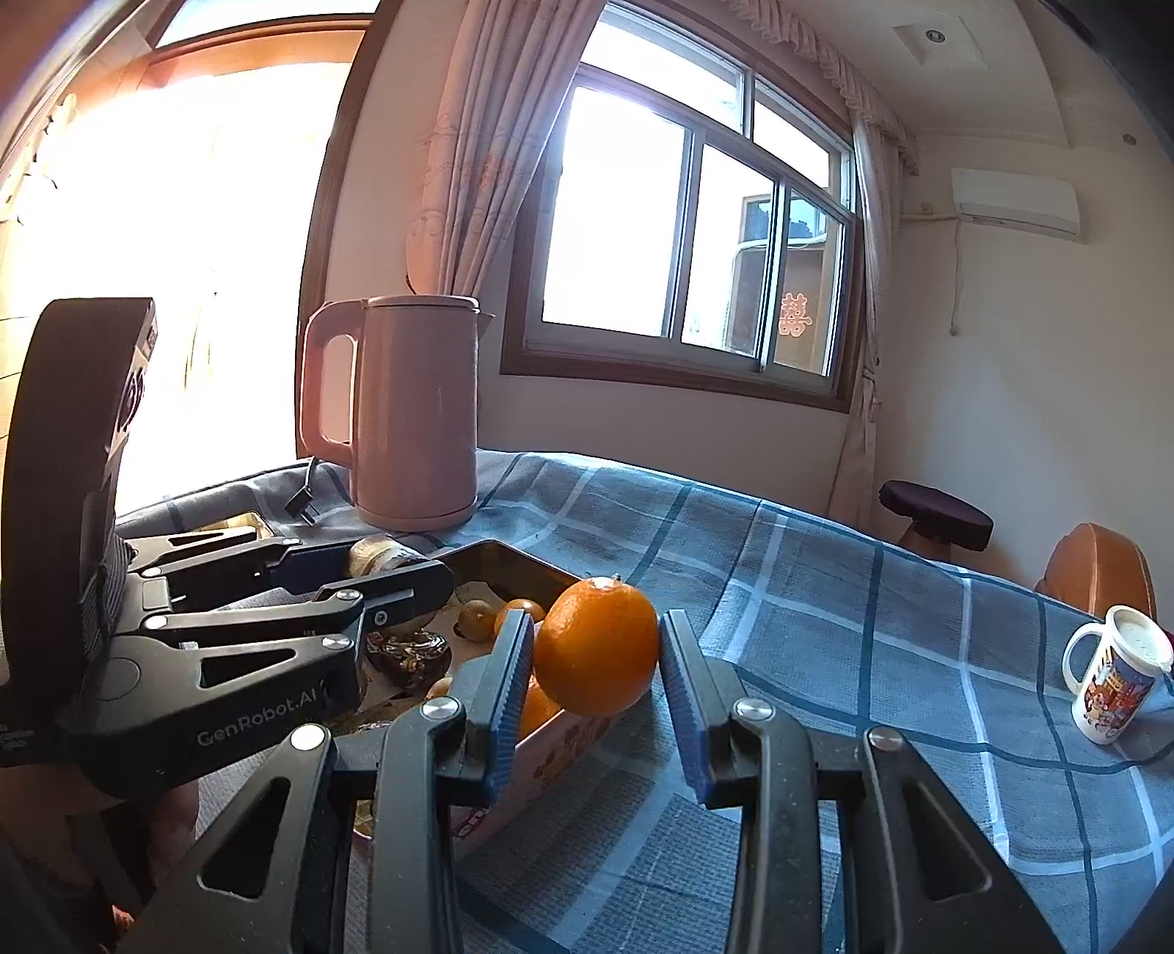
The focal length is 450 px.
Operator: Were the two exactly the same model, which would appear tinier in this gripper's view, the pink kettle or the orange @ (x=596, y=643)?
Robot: the pink kettle
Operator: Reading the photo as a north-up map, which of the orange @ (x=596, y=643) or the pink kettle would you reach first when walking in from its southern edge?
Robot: the orange
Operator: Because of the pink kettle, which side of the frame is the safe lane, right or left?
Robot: right
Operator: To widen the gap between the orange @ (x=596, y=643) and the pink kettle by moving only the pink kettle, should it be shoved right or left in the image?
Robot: left
